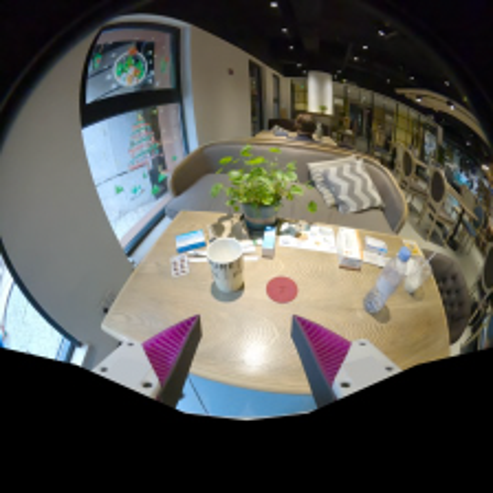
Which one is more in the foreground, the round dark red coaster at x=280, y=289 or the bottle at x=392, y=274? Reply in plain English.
The bottle is closer to the camera.
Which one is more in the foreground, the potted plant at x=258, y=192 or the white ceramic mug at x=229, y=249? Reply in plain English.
The white ceramic mug is closer to the camera.
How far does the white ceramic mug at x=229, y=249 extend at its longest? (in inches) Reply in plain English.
Roughly 5.5 inches at its longest.
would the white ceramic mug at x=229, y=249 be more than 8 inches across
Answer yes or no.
No.
